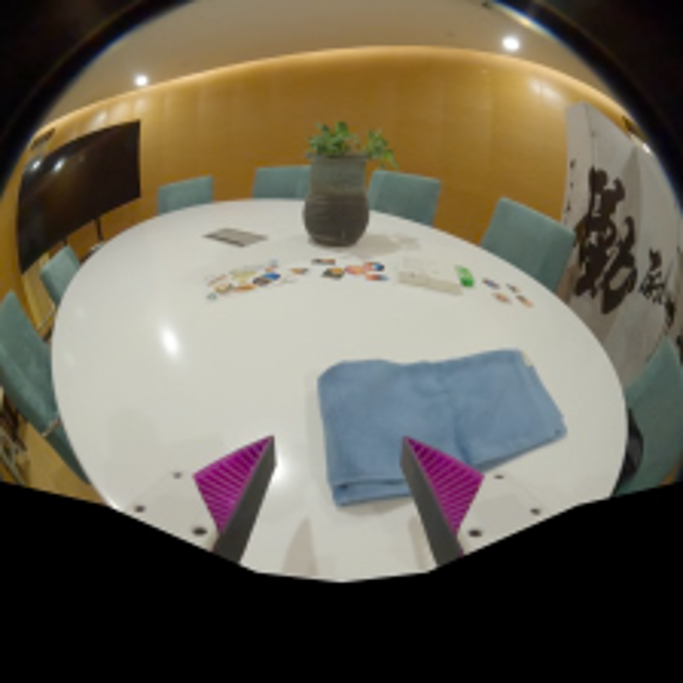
Operator: Please tell me the depth of the towel at (437, 419) as seen from the camera. Reply in plain English.
Robot: The camera is 28.5 cm from the towel at (437, 419).
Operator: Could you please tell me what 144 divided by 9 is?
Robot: 144 divided by 9 is 16.
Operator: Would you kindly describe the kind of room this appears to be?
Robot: It appears to be a meeting room with wood-toned walls and several chairs.
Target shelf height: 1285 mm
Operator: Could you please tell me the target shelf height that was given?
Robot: 1285 mm
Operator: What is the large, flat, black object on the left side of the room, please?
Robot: A television screen
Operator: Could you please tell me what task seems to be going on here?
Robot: Folding a cloth
